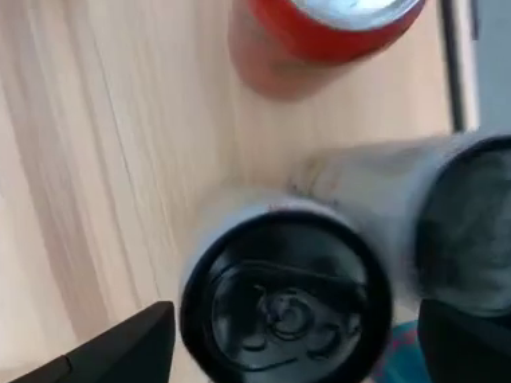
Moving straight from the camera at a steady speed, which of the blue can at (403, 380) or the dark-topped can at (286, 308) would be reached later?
The blue can.

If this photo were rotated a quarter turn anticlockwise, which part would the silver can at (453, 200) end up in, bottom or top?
Top.

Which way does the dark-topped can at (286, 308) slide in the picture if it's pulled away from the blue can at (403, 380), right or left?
Left.

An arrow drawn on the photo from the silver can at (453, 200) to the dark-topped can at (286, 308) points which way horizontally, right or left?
Left.

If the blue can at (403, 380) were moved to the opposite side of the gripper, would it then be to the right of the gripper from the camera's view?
No.

